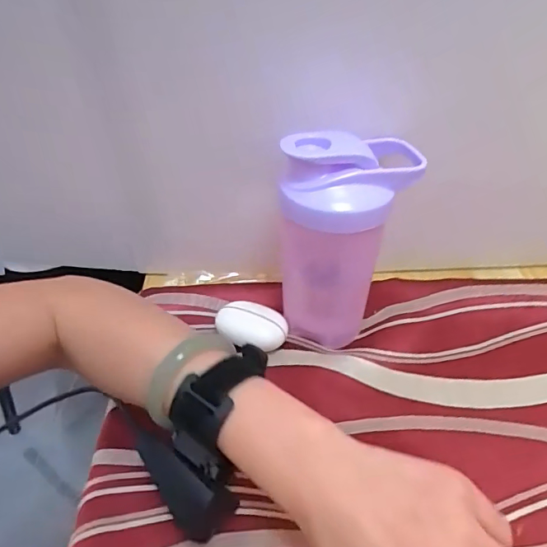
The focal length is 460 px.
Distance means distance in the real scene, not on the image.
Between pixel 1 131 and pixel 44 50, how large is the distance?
13.8 cm

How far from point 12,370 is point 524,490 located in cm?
34.3

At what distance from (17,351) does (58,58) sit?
275mm

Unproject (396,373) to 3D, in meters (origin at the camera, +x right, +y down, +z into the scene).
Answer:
(0.102, 0.082, 0.390)

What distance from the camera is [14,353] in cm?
28.8

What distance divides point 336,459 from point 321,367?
0.15 metres

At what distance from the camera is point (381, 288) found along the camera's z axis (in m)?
0.45

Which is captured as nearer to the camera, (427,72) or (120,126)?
(427,72)

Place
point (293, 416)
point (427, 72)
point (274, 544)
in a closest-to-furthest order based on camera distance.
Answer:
point (293, 416) < point (274, 544) < point (427, 72)

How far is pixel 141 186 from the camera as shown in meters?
0.55

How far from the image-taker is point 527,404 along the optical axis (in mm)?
373

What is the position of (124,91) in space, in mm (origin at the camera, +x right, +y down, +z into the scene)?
(-143, -175, 437)

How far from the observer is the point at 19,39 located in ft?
1.32

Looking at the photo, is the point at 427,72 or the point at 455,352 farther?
the point at 455,352

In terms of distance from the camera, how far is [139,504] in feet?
1.02

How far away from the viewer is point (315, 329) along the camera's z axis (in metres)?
0.41

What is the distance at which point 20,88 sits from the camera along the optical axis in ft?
1.49

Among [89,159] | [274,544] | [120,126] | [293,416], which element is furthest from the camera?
[89,159]

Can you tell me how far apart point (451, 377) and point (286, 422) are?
0.20 m

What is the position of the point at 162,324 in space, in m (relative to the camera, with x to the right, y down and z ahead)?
(-0.071, 0.032, 0.300)

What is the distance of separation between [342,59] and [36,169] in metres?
0.40

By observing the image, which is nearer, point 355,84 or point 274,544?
point 274,544

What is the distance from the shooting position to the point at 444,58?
33.2 centimetres
